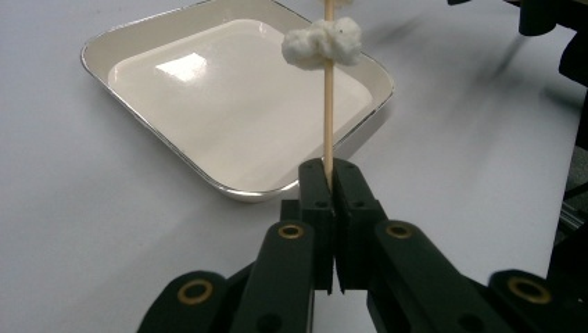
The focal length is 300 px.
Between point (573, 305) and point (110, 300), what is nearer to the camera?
point (573, 305)

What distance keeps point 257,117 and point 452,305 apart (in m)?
0.151

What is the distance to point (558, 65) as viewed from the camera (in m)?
0.310

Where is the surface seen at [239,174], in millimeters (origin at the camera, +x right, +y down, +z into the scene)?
(-28, 4, 156)

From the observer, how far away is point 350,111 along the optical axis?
201mm

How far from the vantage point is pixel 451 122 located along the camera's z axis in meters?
0.218

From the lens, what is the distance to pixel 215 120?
17.5 centimetres

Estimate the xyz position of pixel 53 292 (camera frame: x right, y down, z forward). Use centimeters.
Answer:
(-8.9, 4.6, 11.0)

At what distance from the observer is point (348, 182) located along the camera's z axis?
0.088m

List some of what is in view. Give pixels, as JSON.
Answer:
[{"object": "thin wooden skewer", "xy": [327, 125]}]

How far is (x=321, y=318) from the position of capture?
0.122 m

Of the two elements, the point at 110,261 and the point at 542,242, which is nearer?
the point at 110,261

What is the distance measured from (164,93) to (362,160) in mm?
125

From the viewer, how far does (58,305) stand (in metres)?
0.108

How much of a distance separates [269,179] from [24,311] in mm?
106

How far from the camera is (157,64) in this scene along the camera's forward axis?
0.640 feet

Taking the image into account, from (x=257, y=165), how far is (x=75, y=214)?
3.30 inches

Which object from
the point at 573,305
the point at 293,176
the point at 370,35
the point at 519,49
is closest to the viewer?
the point at 573,305
